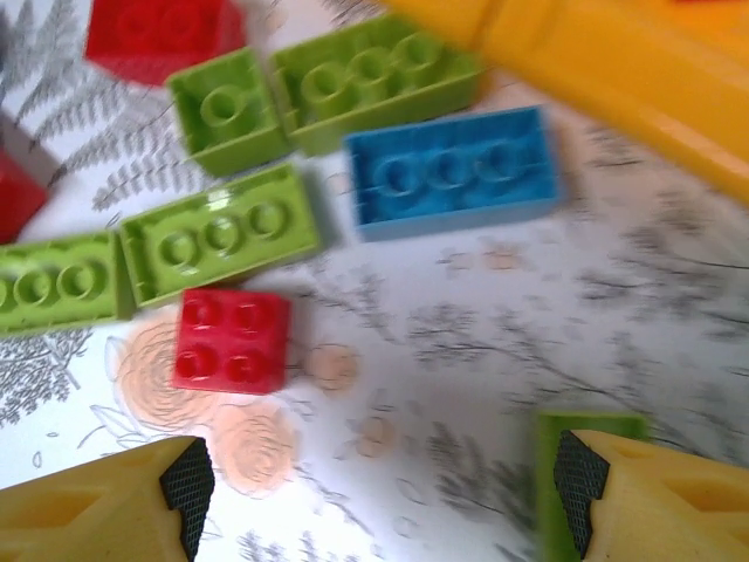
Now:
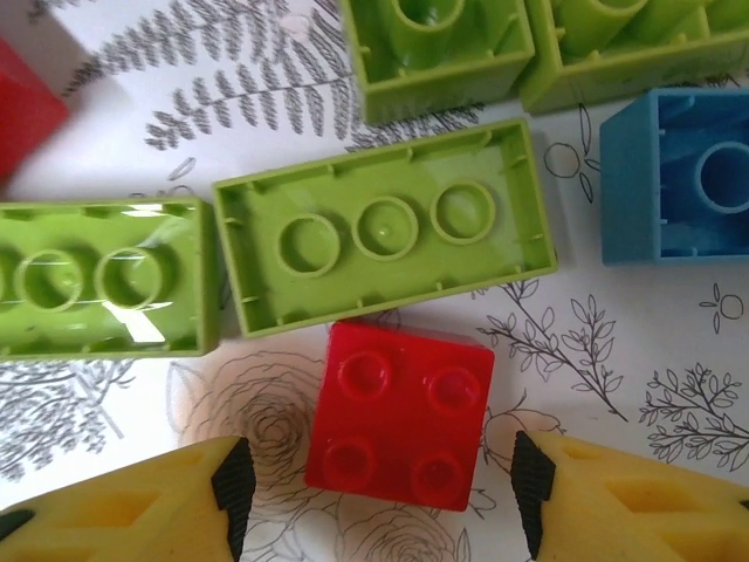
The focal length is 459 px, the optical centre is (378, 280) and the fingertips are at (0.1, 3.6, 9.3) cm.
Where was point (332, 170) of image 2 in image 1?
[189, 205]
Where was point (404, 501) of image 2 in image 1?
[230, 389]
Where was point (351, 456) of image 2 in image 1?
[194, 363]
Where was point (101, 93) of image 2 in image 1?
[67, 183]
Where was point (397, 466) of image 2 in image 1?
[222, 366]
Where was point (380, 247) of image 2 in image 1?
[220, 245]
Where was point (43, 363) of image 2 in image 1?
[31, 344]
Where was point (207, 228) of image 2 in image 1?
[117, 247]
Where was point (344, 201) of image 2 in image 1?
[197, 222]
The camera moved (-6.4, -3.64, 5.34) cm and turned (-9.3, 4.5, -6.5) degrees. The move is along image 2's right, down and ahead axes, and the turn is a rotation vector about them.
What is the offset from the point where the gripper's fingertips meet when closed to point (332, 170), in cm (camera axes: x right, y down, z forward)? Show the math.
Match in image 1: (189, 205)
Lens distortion: small
Without the rotation = (189, 205) rotated by (9.3, -4.5, 6.5) degrees = (150, 96)
Disparity in x = 150 - 332 = -182 px
Pixels from centre = 150 - 378 = -228 px
Depth = (focal length * move right - pixels from centre * move ahead) / disparity = (459 * (-6.4) - (-228) * 5.34) / (-182) = (-2937.6 - (-1217.52)) / (-182) = -1720.08 / (-182) = 9.5 cm
Right of the camera = (x - centre x) * depth / focal length = (332 - 378) * 9.5 / 459 = -1.0 cm
Down from the camera = (y - centre y) * depth / focal length = (170 - 280) * 9.5 / 459 = -2.3 cm
From the fingertips = (right, down, depth) - fingertips = (-1.0, -2.3, 9.5) - (0.1, 3.6, 9.3) = (-1.1, -5.9, 0.2) cm
If I closed now, would that point be between the fingertips? no
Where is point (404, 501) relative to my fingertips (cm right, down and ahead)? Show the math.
Match in image 1: (230, 389)
Lens distortion: small
Without the rotation = (230, 389) rotated by (9.3, -4.5, 6.5) degrees = (186, 295)
Disparity in x = 186 - 404 = -218 px
Pixels from centre = 186 - 378 = -192 px
Depth = (focal length * move right - pixels from centre * move ahead) / disparity = (459 * (-6.4) - (-192) * 5.34) / (-218) = (-2937.6 - (-1025.28)) / (-218) = -1912.32 / (-218) = 8.8 cm
Right of the camera = (x - centre x) * depth / focal length = (404 - 378) * 8.8 / 459 = 0.5 cm
Down from the camera = (y - centre y) * depth / focal length = (501 - 280) * 8.8 / 459 = 4.2 cm
From the fingertips = (right, down, depth) - fingertips = (0.5, 4.2, 8.8) - (0.1, 3.6, 9.3) = (0.4, 0.6, -0.5) cm
If I closed now, would that point be between the fingertips? yes
